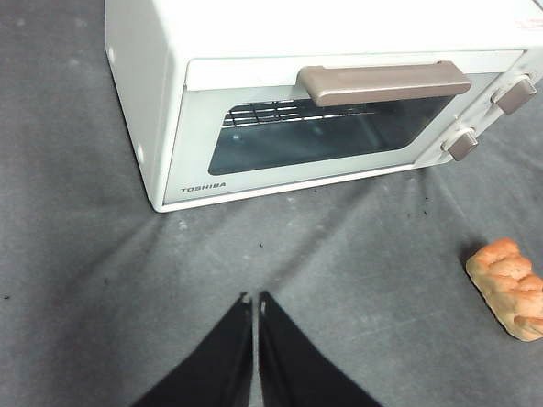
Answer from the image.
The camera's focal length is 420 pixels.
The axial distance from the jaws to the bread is 0.26 metres.
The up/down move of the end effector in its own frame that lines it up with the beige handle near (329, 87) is 0.05 metres up.
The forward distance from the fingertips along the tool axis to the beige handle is 0.15 metres.
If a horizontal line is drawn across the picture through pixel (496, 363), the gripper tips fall above it.
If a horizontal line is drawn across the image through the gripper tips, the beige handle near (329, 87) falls above it.
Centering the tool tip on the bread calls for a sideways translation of 0.25 metres right.
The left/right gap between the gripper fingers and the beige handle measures 0.05 metres right.
